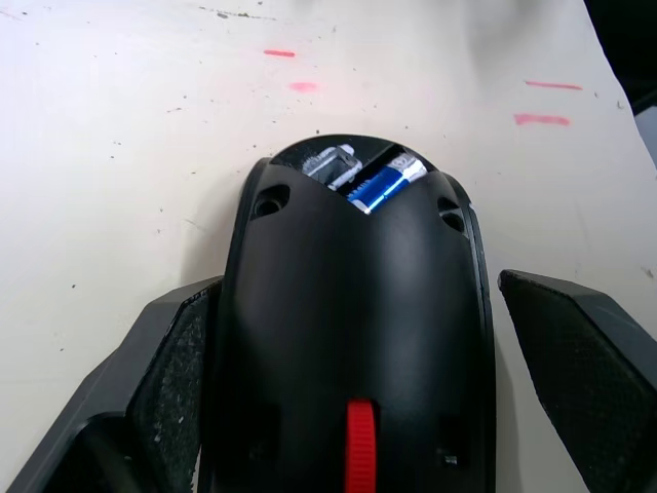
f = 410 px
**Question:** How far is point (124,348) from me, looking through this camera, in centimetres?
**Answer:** 6.4 centimetres

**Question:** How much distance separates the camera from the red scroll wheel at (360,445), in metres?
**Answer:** 0.068 metres

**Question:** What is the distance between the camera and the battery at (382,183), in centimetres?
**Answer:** 10.2 centimetres

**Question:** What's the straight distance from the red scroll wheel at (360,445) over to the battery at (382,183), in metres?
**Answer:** 0.061 metres

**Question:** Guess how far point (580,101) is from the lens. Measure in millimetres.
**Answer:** 152 millimetres

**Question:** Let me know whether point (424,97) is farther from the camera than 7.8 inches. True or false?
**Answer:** false

